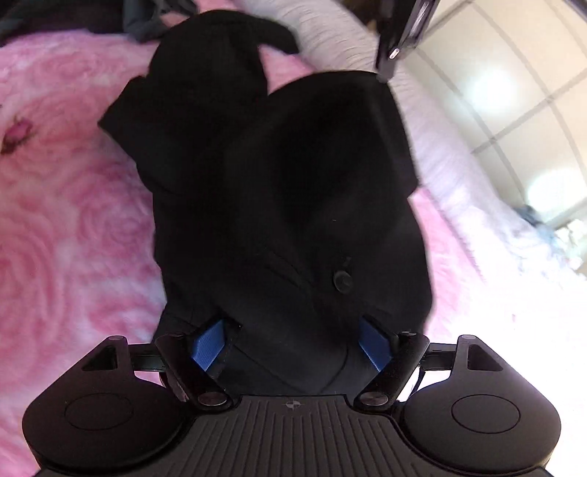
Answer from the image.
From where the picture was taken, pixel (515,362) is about 62.9 centimetres away.
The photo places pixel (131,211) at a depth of 22.5 centimetres.
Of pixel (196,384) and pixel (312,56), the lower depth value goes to pixel (196,384).
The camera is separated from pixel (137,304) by 20.7 centimetres.
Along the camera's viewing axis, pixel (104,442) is 3.5 centimetres out.
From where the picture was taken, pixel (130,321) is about 19.8 centimetres away.
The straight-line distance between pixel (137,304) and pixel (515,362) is 99.7 centimetres.
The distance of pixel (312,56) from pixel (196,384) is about 65.3 centimetres.
